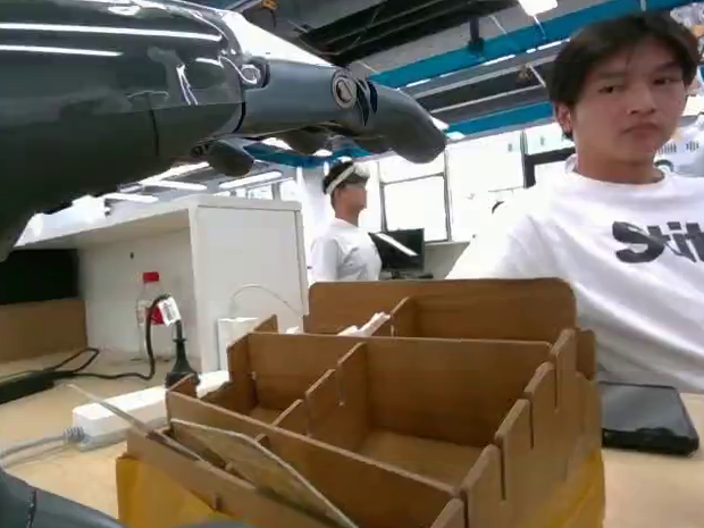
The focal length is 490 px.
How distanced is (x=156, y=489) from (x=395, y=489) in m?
0.136

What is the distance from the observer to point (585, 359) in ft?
0.739

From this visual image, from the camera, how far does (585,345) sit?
8.87 inches

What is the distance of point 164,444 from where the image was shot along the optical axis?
0.227 meters

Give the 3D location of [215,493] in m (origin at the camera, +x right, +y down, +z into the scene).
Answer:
(-0.057, 0.095, 0.197)

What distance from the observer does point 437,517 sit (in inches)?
6.09

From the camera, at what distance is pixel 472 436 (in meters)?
0.235

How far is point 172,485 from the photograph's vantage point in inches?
8.72

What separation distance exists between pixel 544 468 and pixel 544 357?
0.044 metres

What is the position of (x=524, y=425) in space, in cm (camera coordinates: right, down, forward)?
(6.2, 5.8, 17.9)

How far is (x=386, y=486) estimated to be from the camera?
0.166m

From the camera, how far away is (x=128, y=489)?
250mm

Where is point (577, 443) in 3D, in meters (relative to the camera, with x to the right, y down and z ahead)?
(0.096, 0.077, 0.215)

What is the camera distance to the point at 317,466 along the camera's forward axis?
186mm
